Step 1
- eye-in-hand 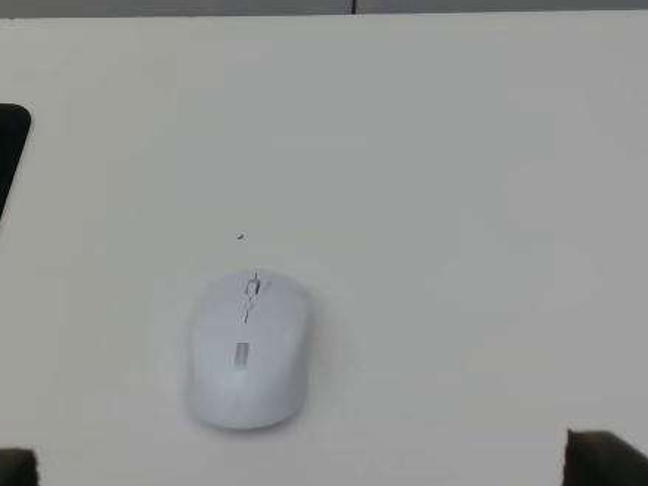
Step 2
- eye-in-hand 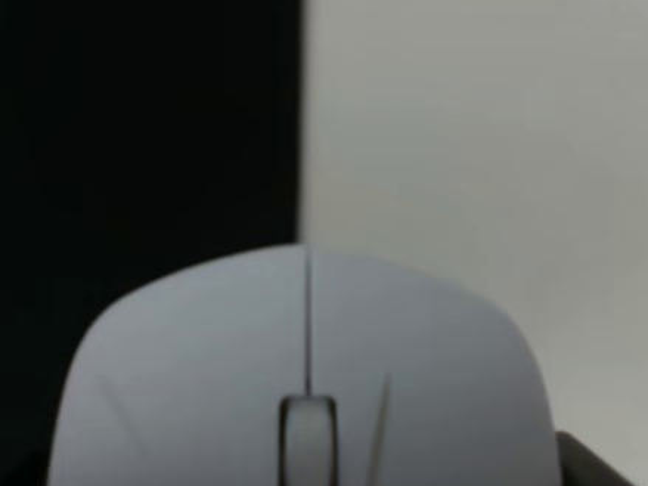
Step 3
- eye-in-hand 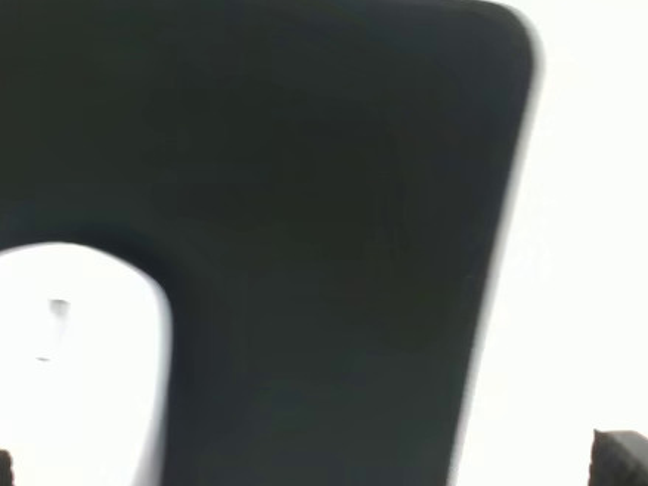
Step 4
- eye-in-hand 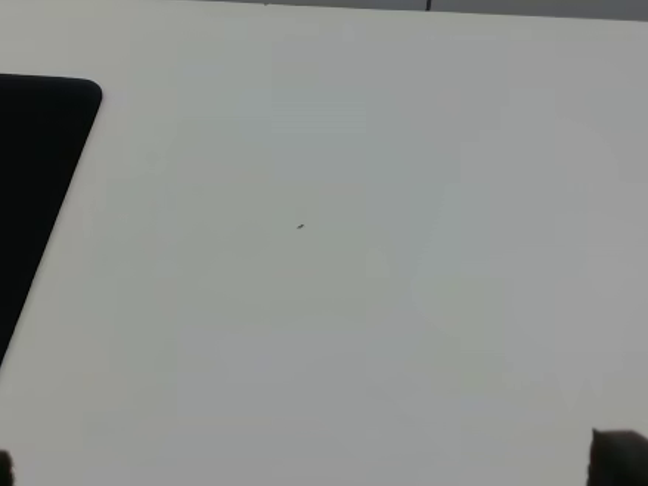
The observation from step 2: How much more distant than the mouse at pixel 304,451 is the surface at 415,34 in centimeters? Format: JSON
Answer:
{"estimate_cm": 12.0}
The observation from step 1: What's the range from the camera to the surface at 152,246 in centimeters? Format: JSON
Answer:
{"estimate_cm": 50.3}
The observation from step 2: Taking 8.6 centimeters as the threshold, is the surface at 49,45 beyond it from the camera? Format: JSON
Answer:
{"estimate": true}
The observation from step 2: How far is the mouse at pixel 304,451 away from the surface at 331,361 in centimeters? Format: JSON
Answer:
{"estimate_cm": 1.0}
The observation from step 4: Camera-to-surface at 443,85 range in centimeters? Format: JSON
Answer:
{"estimate_cm": 61.5}
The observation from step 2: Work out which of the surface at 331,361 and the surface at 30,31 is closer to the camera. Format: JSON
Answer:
{"estimate": "surface at 331,361"}
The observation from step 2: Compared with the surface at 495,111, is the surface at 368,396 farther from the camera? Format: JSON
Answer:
{"estimate": false}
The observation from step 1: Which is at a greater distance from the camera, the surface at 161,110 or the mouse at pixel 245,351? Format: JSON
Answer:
{"estimate": "surface at 161,110"}
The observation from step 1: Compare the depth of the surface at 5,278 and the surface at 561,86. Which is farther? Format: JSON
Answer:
{"estimate": "surface at 561,86"}
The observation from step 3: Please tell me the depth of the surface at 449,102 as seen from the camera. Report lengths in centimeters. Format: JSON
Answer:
{"estimate_cm": 27.2}
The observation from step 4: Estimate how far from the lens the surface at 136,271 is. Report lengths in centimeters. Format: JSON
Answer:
{"estimate_cm": 48.4}
